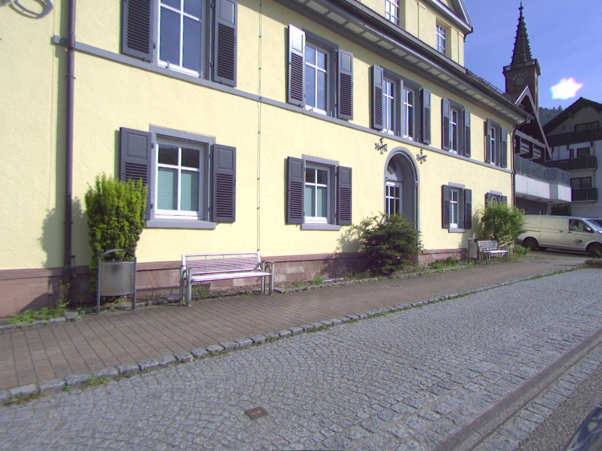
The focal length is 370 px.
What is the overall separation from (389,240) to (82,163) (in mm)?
7133

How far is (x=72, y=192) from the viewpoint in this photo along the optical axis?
6.06 metres

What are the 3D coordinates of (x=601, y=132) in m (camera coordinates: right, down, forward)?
(27.90, -8.26, 33.97)

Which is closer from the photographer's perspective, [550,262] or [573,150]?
[550,262]

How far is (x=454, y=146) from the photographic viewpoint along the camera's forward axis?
15.2m

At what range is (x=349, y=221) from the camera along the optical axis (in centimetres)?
1037

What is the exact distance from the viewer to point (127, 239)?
6.06 meters

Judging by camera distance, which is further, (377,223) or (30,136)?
(377,223)

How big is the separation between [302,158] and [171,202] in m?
3.39

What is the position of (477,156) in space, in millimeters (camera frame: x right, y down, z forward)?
(7460, -2825, 15611)

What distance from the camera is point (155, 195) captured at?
23.2 feet

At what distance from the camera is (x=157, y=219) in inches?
281

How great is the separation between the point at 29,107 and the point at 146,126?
1730 millimetres

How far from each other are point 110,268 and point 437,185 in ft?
37.1

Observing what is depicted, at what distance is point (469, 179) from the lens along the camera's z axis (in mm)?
15122

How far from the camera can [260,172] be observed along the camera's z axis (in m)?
8.53

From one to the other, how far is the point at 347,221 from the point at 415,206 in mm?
3618

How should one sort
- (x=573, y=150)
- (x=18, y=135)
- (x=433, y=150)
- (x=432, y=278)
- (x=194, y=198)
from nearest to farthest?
1. (x=18, y=135)
2. (x=194, y=198)
3. (x=432, y=278)
4. (x=433, y=150)
5. (x=573, y=150)

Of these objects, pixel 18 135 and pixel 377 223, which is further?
pixel 377 223

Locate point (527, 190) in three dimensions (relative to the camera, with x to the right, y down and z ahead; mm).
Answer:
(13607, -2033, 22121)

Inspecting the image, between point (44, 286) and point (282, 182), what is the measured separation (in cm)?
506

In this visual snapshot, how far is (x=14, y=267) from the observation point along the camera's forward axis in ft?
18.7

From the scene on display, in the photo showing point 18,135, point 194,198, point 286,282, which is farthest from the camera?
point 286,282
